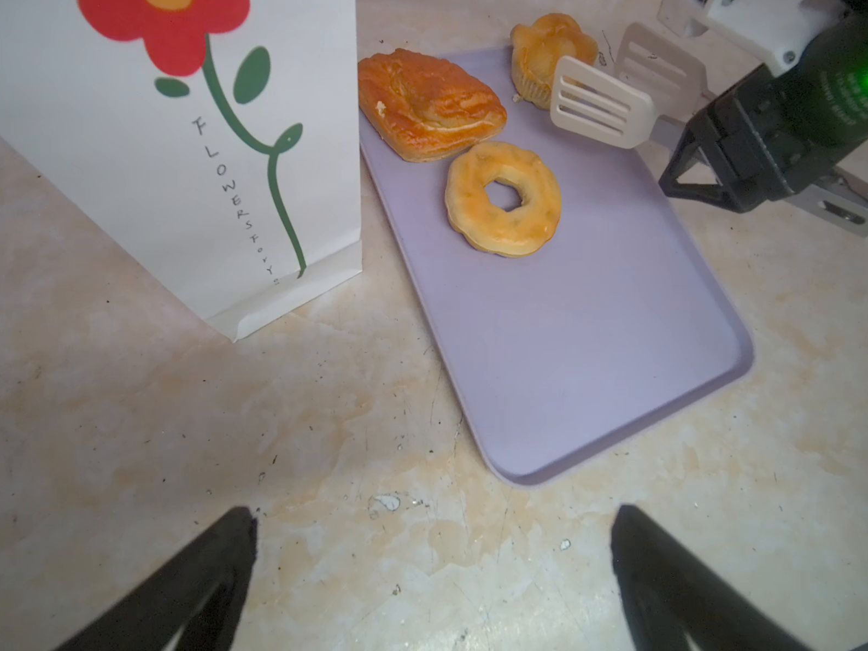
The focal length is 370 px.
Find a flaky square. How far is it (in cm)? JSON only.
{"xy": [428, 106], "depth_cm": 31.2}
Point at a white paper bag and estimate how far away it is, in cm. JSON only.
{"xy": [156, 165], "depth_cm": 12.9}
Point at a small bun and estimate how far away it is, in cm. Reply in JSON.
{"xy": [547, 51], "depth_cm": 35.3}
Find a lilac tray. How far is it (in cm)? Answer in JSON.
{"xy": [581, 346], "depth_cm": 30.4}
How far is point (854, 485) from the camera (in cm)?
30.6
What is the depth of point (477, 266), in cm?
31.4
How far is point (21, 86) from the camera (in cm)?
9.3
